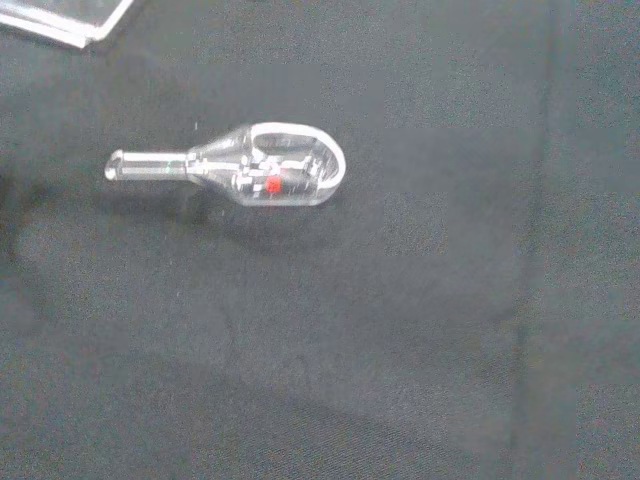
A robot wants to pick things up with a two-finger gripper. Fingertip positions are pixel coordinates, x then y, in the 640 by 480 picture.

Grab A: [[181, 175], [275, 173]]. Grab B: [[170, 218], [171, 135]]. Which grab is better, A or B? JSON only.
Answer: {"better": "B", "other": "too_narrow"}

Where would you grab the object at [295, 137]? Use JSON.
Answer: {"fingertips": [[215, 232], [240, 117]]}

